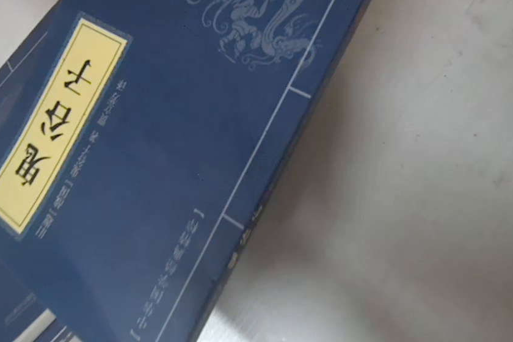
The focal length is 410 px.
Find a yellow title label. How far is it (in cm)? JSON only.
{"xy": [19, 188], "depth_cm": 18.1}
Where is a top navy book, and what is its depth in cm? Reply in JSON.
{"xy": [178, 66], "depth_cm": 16.4}
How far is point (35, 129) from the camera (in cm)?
18.5
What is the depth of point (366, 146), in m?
0.182
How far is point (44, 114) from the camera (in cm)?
18.5
